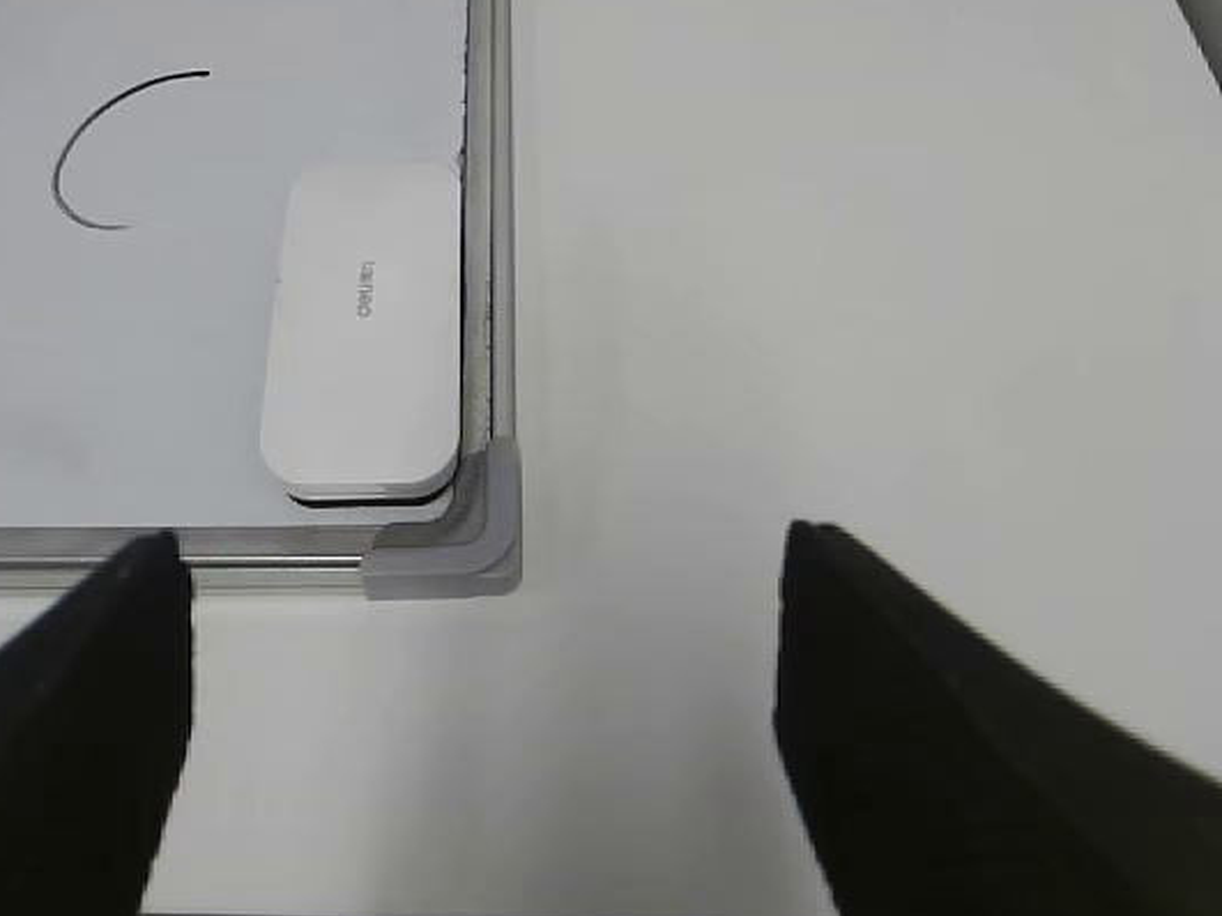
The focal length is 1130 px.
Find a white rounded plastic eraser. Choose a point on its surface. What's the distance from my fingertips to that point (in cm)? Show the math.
Where the fingertips would meet: at (479, 606), depth ~ 12.1 cm
White rounded plastic eraser: at (360, 413), depth ~ 33.9 cm
Forward = object depth - fingertip depth = 33.9 - 12.1 = 21.8 cm
Right of the fingertips ~ -3.8 cm
Down from the fingertips ~ -1.2 cm
Distance = sqrt(forward**2 + right**2 + down**2) = sqrt(21.8**2 + (-3.8)**2 + (-1.2)**2) = 22.2 cm
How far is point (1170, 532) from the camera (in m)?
0.343
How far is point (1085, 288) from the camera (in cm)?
39.9
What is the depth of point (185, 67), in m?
0.474
